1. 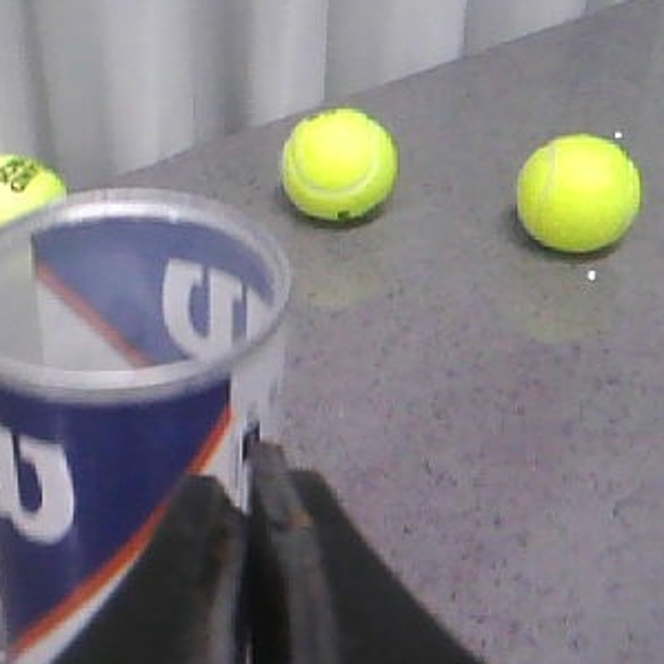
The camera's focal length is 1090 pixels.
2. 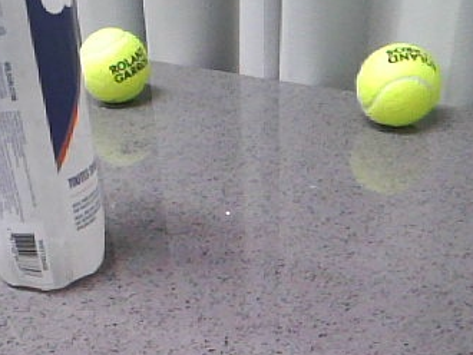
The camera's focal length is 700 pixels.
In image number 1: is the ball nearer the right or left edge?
right
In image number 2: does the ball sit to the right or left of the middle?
right
